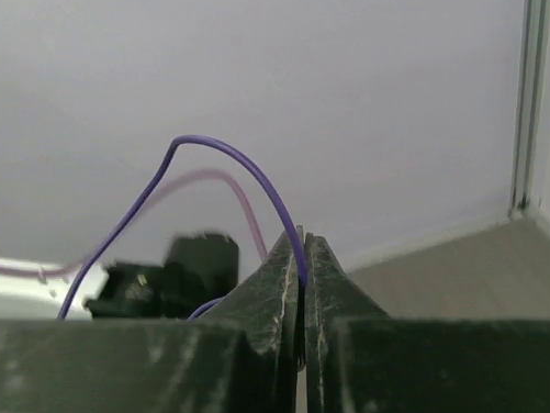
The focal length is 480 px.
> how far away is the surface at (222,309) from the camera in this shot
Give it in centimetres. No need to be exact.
Roughly 9 centimetres
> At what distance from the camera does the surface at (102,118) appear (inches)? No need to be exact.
Roughly 29 inches
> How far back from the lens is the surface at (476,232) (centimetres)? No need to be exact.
Roughly 91 centimetres
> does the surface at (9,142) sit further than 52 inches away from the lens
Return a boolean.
False
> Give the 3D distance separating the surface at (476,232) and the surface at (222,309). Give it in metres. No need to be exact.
Roughly 0.92 metres
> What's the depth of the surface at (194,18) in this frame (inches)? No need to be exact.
Roughly 27 inches
